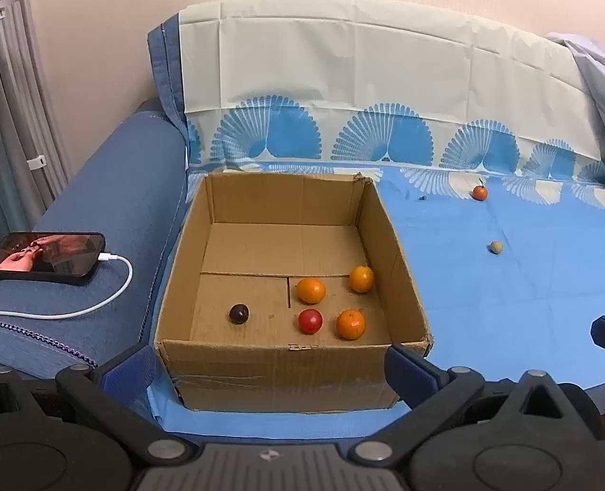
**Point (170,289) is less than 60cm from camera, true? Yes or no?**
yes

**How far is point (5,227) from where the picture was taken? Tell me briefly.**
69.1cm from the camera.

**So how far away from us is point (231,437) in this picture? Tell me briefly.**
Roughly 36.3cm from the viewpoint.

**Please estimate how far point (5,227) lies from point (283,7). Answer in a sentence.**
They're about 89.1cm apart.

